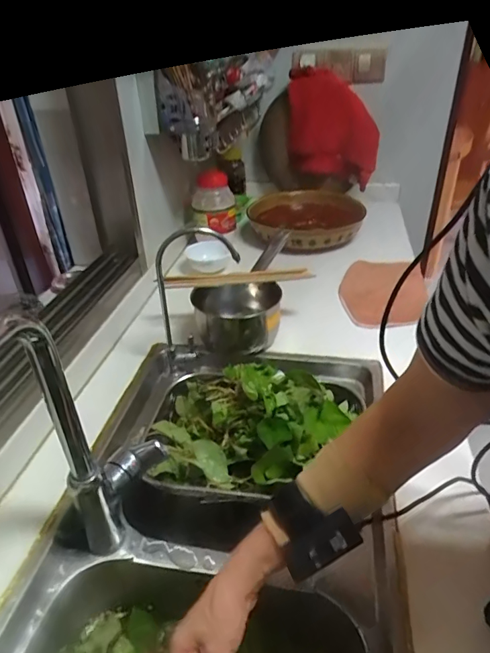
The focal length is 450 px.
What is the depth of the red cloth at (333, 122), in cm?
127.0
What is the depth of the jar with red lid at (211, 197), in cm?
113.9
